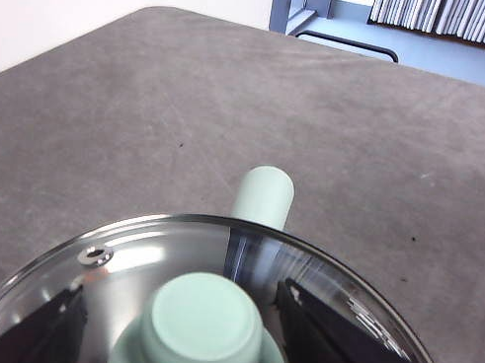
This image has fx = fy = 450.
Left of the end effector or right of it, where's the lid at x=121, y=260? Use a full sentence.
Aligning the TCP with the lid at x=121, y=260 requires a shift to the left.
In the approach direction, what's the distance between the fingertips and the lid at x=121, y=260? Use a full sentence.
Depth-wise, along the approach, the lid at x=121, y=260 lies in front of the fingers by 5 cm.
